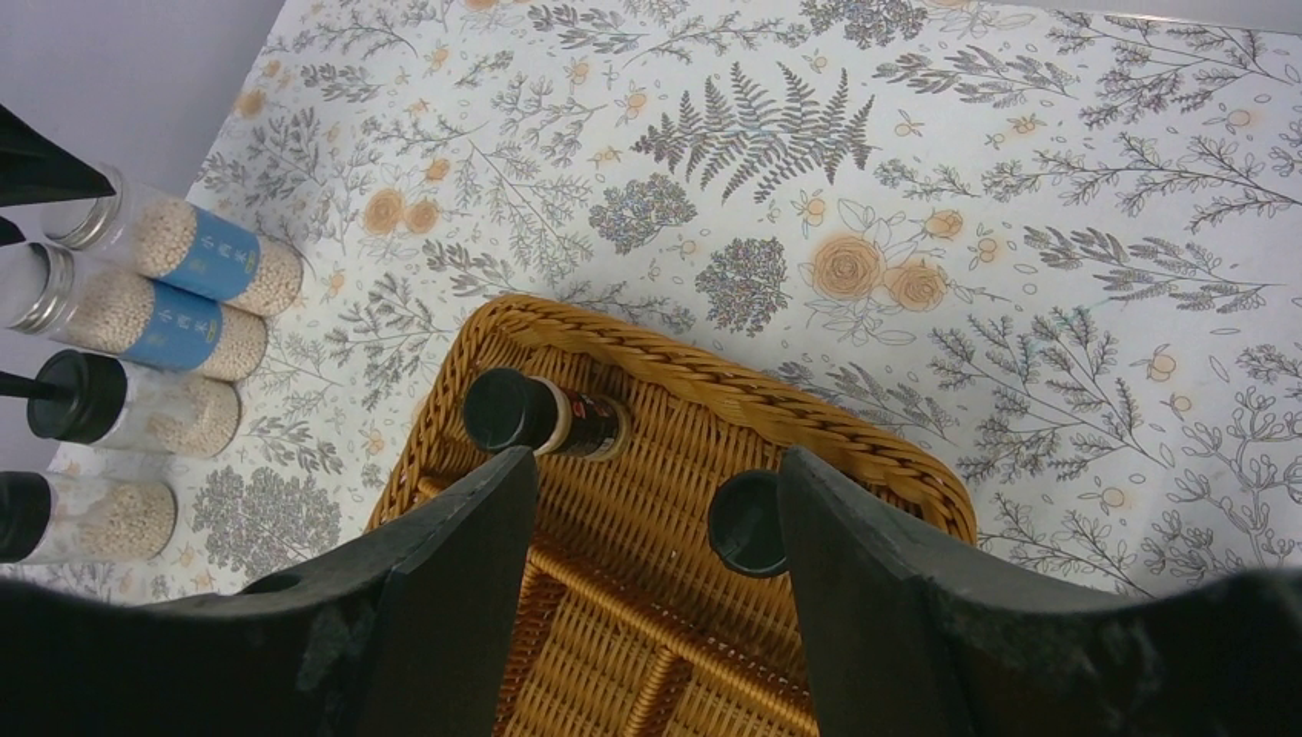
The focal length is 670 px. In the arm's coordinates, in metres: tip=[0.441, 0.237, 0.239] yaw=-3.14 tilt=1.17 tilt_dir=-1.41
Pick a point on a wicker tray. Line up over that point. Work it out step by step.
Wicker tray: at (657, 637)
Spot straight below the gripper: (763, 498)
Offset right in the image ≈ -0.064 m
Offset up in the image ≈ -0.059 m
Image right, in the arm's axes = (cos(yaw), sin(yaw)) = (cos(-3.14), sin(-3.14)) = (-1.000, -0.002)
Image up, in the arm's axes = (-sin(yaw), cos(yaw)) = (0.002, -1.000)
Move = offset right * image right + offset up * image up = -0.064 * (-1.000, -0.002) + (-0.059) * (0.002, -1.000) = (0.064, 0.059) m
New position = tip + move = (0.441, 0.237) + (0.064, 0.059) = (0.505, 0.296) m
Distance to move = sqrt(0.064^2 + 0.059^2) = 0.087 m
Lined up before moving (within 0.02 m)? 0.087 >= 0.02, so no
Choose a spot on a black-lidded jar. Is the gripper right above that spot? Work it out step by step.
Black-lidded jar: at (522, 410)
Spot straight below the gripper: (763, 498)
Offset right in the image ≈ -0.109 m
Offset up in the image ≈ 0.042 m
Image right, in the arm's axes = (cos(yaw), sin(yaw)) = (cos(-3.14), sin(-3.14)) = (-1.000, -0.002)
Image up, in the arm's axes = (-sin(yaw), cos(yaw)) = (0.002, -1.000)
Move = offset right * image right + offset up * image up = -0.109 * (-1.000, -0.002) + 0.042 * (0.002, -1.000) = (0.109, -0.042) m
New position = tip + move = (0.441, 0.237) + (0.109, -0.042) = (0.550, 0.195) m
Distance to move = sqrt(0.109^2 + (-0.042)^2) = 0.117 m
Lined up (within 0.02 m)? 0.117 >= 0.02, so no
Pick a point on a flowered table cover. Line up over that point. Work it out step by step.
Flowered table cover: at (941, 203)
Spot straight below the gripper: (763, 498)
Offset right in the image ≈ 0.084 m
Offset up in the image ≈ 0.170 m
Image right, in the arm's axes = (cos(yaw), sin(yaw)) = (cos(-3.14), sin(-3.14)) = (-1.000, -0.002)
Image up, in the arm's axes = (-sin(yaw), cos(yaw)) = (0.002, -1.000)
Move = offset right * image right + offset up * image up = 0.084 * (-1.000, -0.002) + 0.170 * (0.002, -1.000) = (-0.084, -0.170) m
New position = tip + move = (0.441, 0.237) + (-0.084, -0.170) = (0.357, 0.067) m
Distance to move = sqrt((-0.084)^2 + (-0.170)^2) = 0.190 m
Lined up before moving (within 0.02 m)? 0.190 >= 0.02, so no
